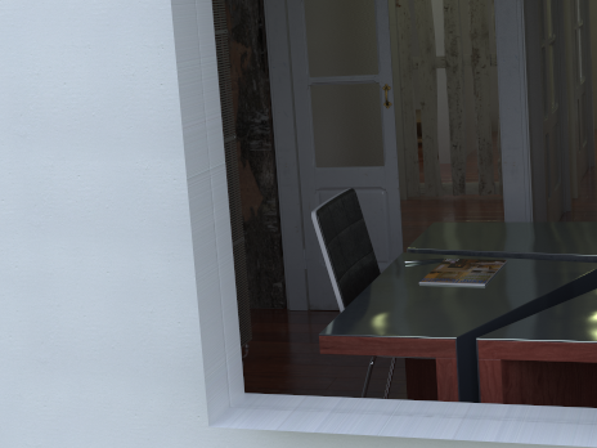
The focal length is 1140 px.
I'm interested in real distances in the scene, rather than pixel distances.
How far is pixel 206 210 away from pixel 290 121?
313 centimetres

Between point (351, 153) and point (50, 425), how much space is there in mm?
2903

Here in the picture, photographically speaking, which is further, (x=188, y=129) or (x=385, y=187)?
(x=385, y=187)

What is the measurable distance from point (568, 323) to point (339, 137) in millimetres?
2615

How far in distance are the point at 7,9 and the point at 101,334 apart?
32.3 inches

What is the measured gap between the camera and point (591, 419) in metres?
2.43

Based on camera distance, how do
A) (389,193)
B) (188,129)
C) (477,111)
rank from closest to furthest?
(188,129)
(389,193)
(477,111)

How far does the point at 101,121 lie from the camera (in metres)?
2.74

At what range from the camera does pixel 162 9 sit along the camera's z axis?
103 inches

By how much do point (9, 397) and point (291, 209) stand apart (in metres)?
2.88

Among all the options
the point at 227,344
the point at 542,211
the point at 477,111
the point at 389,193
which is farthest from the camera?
the point at 477,111

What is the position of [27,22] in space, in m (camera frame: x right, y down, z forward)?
(-0.65, -0.48, 2.75)

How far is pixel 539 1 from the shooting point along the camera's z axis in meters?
6.36

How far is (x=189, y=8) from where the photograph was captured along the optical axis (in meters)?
2.47

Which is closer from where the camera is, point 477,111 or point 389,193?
point 389,193

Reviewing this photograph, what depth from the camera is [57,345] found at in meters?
2.92

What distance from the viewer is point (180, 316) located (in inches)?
109

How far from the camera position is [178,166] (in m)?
2.70

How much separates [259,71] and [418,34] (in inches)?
112

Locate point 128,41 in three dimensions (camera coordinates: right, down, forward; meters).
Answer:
(-0.40, -0.43, 2.67)

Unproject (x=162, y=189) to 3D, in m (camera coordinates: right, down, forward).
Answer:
(-0.32, -0.08, 2.72)

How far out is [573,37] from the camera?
26.0 feet
